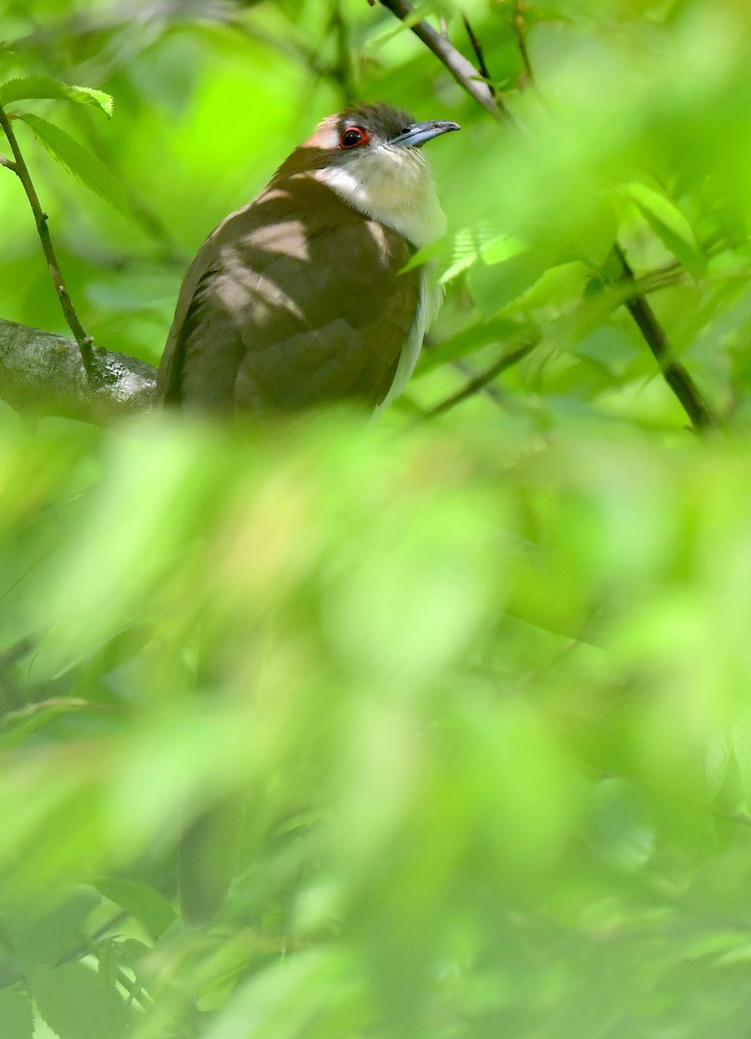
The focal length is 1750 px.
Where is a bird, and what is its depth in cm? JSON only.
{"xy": [306, 333], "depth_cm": 56.3}
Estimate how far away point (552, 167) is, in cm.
32.8
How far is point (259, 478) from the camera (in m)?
0.340
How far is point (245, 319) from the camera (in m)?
0.560
